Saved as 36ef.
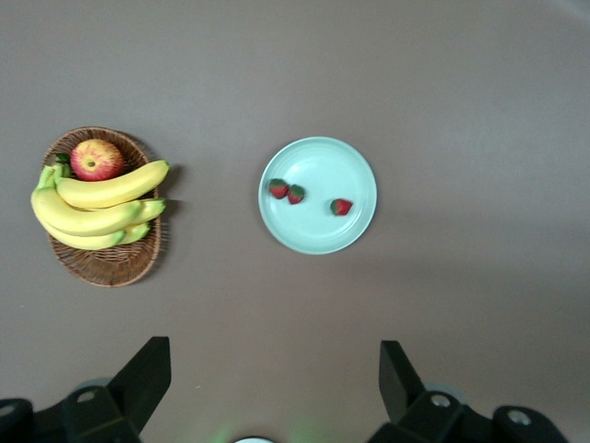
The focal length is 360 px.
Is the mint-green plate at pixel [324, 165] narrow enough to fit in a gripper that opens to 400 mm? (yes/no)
yes
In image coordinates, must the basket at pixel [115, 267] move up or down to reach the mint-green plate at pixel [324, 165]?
up
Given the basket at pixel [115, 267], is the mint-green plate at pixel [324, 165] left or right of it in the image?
right
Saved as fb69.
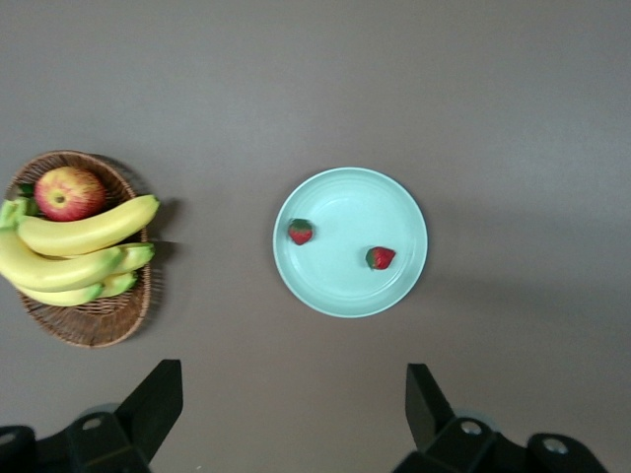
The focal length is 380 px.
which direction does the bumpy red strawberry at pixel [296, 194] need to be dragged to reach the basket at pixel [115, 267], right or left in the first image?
left
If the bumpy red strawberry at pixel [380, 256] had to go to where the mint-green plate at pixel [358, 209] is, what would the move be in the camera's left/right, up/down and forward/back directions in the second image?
left: 27 mm, up: 63 mm and forward: 14 mm
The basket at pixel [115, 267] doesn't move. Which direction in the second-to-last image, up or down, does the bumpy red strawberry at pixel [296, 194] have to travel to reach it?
down
